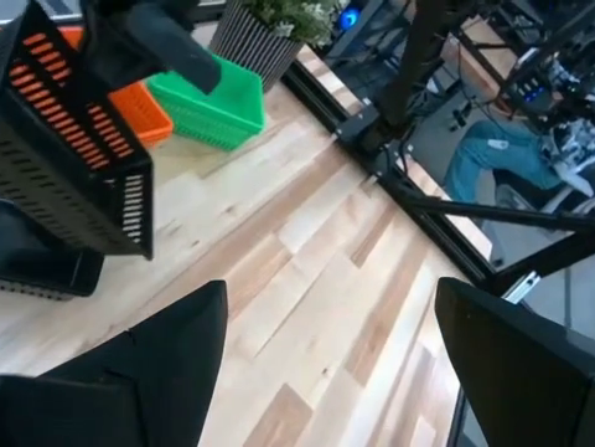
The picture puts pixel (274,179) at a depth of 618 mm.
The scene depth at pixel (257,190) is 582 mm.
Looking through the camera, pixel (505,328) is about 77 mm away.
Pixel (575,414) lies at a distance from pixel (125,313) of about 392 mm.
